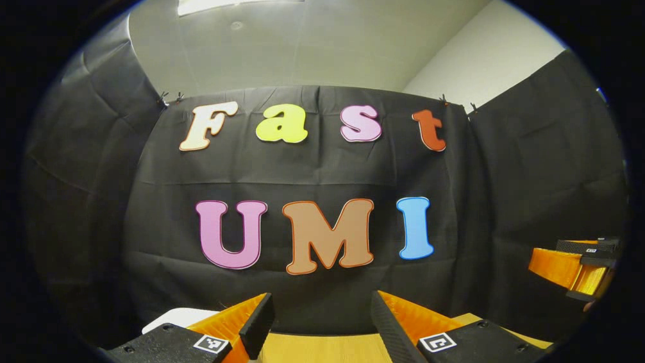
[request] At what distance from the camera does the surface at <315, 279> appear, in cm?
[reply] 67.3 centimetres
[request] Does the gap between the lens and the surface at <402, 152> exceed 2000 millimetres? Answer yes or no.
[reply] No
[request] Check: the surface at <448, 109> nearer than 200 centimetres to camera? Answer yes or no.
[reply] Yes
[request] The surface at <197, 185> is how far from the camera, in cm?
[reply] 76.3 centimetres
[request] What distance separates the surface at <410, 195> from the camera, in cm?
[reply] 77.1 centimetres
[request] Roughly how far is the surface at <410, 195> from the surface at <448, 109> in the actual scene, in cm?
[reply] 65.4 centimetres
